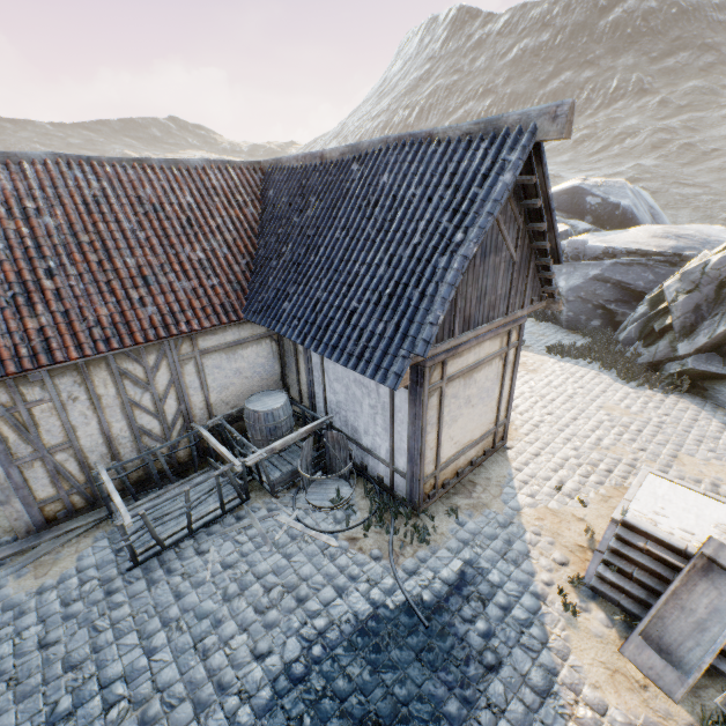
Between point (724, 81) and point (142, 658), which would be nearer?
point (142, 658)

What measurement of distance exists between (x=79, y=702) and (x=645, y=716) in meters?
6.31

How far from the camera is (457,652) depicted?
180 inches

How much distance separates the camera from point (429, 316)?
4687 mm

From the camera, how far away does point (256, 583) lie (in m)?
5.49

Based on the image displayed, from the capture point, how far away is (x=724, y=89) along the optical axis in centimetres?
5764

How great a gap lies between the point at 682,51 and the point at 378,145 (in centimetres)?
9578

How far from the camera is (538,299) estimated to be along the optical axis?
291 inches

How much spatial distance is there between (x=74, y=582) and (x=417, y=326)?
6.36 m

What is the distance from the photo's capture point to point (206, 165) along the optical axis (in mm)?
8936

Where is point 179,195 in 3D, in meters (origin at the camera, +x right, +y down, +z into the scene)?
(-4.03, -3.68, 8.18)

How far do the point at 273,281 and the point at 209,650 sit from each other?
19.5 feet

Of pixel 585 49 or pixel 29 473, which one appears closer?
pixel 29 473

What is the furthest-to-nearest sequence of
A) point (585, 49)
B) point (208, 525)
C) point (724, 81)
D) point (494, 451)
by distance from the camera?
point (585, 49)
point (724, 81)
point (494, 451)
point (208, 525)

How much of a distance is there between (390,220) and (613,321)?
12.5 meters

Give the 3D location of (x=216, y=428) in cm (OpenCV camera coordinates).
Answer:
(-308, 137, 782)

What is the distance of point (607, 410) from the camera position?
9.41 metres

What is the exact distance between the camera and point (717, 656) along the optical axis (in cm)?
434

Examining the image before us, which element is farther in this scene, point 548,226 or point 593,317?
point 593,317

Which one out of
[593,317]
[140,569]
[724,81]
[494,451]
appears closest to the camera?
[140,569]

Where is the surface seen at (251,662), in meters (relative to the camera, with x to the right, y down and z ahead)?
(-1.37, 3.68, 4.55)

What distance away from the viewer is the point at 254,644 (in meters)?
4.73

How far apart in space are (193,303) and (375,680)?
259 inches
